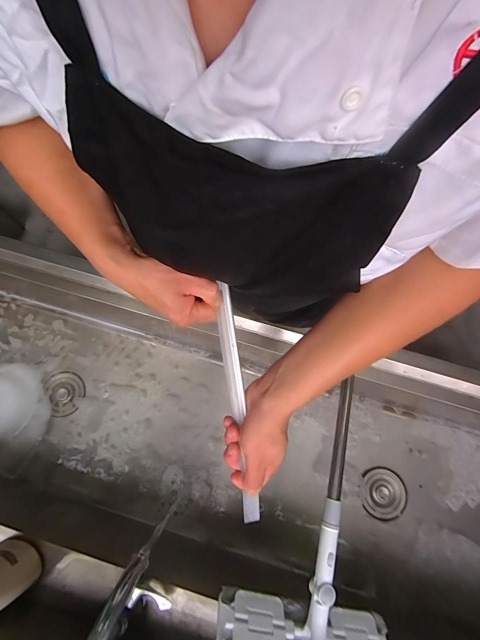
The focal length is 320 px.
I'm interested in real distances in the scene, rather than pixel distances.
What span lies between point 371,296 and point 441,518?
26.50 inches

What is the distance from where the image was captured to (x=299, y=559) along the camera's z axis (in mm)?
670

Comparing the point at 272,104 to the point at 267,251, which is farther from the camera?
the point at 267,251

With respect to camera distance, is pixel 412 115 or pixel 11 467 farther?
pixel 11 467

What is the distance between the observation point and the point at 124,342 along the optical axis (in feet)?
2.729

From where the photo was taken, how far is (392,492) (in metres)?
0.734

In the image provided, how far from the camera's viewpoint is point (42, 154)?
32.2 cm

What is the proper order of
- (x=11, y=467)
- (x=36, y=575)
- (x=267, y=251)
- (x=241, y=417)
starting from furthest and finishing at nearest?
(x=11, y=467)
(x=36, y=575)
(x=241, y=417)
(x=267, y=251)

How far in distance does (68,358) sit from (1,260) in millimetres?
279

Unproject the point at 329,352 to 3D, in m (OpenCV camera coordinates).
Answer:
(0.100, 0.036, 0.353)

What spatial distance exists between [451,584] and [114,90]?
98.1cm

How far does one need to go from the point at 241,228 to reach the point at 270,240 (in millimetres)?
25

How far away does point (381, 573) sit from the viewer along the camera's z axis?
676 millimetres

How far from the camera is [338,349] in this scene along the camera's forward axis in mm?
349

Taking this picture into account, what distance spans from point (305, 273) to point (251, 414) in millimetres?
180

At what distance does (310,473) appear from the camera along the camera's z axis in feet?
2.461

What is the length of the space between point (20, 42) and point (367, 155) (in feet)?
0.702

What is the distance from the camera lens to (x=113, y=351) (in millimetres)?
821

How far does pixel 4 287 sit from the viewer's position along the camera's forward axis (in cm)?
82.6

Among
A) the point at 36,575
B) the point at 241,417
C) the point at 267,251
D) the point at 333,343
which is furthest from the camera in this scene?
the point at 36,575

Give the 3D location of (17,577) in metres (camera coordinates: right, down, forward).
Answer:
(-0.311, 0.360, 0.444)

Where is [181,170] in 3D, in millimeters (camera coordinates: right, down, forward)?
(-39, -100, 212)
